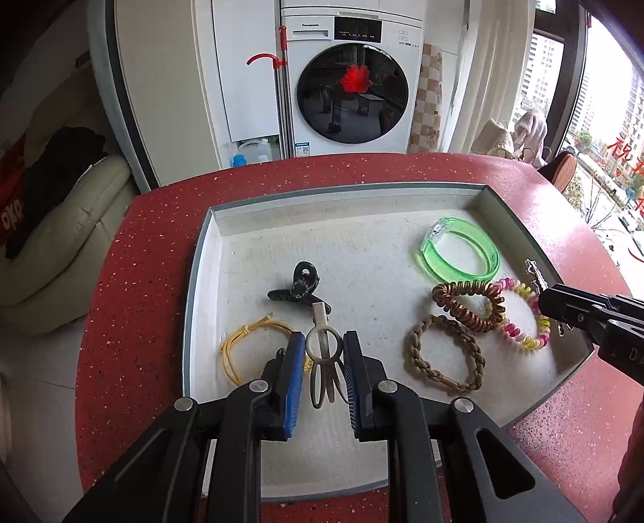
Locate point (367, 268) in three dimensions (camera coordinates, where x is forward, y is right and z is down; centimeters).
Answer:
(19.4, 3.4, -0.6)

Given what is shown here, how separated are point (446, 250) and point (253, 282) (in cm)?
17.0

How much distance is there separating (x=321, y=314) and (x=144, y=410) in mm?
152

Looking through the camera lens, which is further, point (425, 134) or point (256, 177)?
point (425, 134)

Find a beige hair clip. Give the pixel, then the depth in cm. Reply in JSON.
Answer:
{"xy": [322, 350], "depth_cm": 12.8}

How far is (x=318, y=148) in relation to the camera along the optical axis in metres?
1.056

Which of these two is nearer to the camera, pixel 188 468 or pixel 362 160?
pixel 188 468

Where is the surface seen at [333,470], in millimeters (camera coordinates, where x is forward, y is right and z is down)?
(110, 5, 112)

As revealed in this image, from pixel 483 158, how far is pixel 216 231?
0.444 metres

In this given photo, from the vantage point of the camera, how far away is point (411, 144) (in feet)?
3.799

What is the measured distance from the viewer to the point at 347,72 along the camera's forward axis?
2.520 feet

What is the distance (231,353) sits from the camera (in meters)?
0.153

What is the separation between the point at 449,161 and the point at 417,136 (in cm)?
101.0

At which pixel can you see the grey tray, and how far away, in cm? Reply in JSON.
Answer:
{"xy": [201, 258], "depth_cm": 16.6}

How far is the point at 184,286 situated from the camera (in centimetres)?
19.1

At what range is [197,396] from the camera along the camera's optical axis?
114mm

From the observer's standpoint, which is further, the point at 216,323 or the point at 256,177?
the point at 256,177

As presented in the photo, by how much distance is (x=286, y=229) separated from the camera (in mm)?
222

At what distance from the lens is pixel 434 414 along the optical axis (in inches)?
2.69
